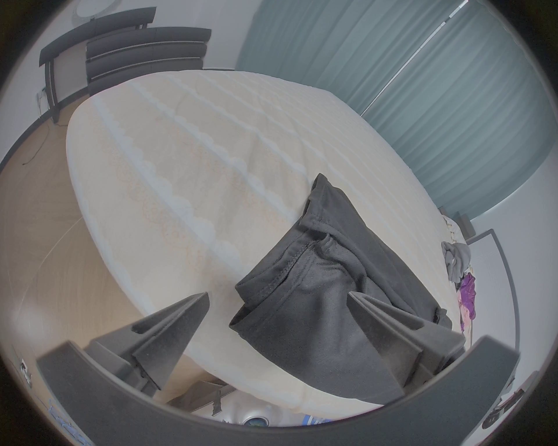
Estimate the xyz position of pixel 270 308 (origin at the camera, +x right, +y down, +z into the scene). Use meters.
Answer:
(-0.007, 0.068, 0.109)

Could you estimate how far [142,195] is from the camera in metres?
0.102

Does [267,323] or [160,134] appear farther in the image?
[160,134]

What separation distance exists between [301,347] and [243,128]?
269 mm

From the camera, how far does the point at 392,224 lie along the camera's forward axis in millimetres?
269

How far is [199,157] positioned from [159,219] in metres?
0.078

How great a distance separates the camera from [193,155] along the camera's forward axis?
0.139 metres

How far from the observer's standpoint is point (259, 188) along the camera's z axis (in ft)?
0.519

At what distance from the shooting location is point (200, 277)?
10.1 cm

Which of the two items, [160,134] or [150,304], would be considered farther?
[160,134]

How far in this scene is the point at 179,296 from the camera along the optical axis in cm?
9.0

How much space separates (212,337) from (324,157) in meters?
0.292

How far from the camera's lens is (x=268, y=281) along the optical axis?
11.9 centimetres

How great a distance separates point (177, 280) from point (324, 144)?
0.328 m

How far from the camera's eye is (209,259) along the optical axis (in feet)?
0.355

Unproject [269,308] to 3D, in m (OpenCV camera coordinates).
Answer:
(-0.008, 0.067, 0.109)

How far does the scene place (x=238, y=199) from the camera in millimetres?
141

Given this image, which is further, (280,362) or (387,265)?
(387,265)

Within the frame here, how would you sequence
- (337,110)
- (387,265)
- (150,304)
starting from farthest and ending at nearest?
(337,110) > (387,265) > (150,304)

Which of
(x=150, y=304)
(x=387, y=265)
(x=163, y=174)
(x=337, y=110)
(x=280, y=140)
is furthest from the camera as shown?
(x=337, y=110)

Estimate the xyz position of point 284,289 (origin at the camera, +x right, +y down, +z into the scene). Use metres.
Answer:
(0.005, 0.056, 0.119)

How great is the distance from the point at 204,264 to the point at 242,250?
0.032 m

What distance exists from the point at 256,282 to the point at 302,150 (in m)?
0.214
